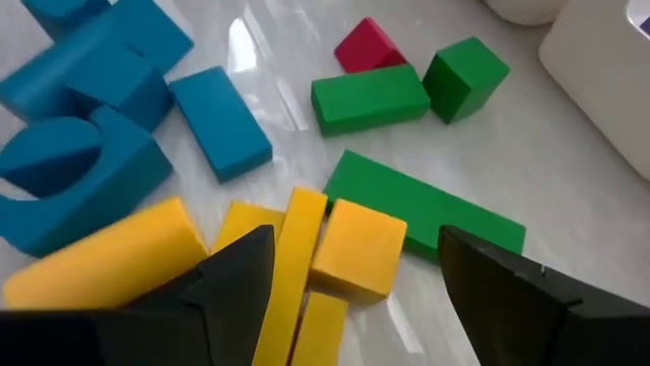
Query: For a narrow frame that holds only half the photo, right or left, which half should go in so the green bar is excluded?
Result: left
Query: If arms enter from the left and right edges of the photo and the nearer arm always does the grasp, should the right arm take the green bar?
Result: yes
